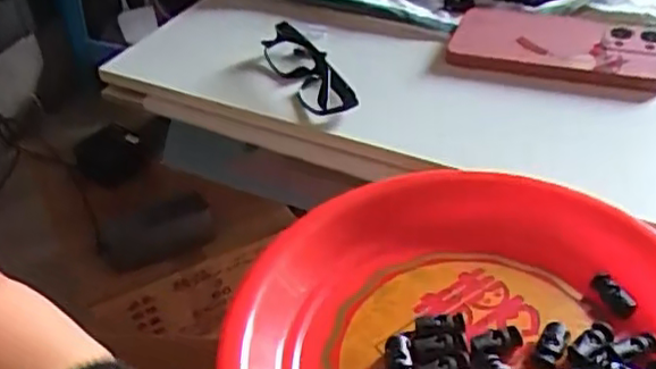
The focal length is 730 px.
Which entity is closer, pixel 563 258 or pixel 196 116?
pixel 563 258

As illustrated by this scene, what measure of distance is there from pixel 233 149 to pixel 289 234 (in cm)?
25.4

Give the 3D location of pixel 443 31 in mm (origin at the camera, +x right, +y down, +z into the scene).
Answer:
(99, -132, 624)

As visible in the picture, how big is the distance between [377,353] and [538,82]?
0.896ft

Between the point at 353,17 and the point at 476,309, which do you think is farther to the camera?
the point at 353,17

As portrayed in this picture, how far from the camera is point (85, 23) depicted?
1468 mm

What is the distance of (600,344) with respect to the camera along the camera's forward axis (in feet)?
1.250

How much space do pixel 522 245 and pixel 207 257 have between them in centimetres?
50.0

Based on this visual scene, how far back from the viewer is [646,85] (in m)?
0.544

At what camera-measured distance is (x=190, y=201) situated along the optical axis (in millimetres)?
941

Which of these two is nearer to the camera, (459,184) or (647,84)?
(459,184)

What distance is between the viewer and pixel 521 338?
0.391 metres

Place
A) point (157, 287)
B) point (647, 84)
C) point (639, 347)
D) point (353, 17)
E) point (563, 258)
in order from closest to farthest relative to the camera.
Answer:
point (639, 347) → point (563, 258) → point (647, 84) → point (353, 17) → point (157, 287)

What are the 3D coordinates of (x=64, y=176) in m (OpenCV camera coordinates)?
(-0.347, -0.010, 0.953)

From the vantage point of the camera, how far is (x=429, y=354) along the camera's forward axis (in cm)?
37.9

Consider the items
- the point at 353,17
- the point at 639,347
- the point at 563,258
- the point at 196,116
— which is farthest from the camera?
the point at 353,17

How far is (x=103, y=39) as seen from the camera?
1.492m

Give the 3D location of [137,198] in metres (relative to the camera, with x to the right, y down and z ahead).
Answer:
(-0.269, 0.019, 1.027)

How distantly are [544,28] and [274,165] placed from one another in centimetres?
26.2

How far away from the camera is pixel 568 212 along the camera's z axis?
436 mm

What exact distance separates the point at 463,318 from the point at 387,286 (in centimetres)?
5.1

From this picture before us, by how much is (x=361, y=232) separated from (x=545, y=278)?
0.113m

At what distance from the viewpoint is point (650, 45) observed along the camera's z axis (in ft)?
1.893
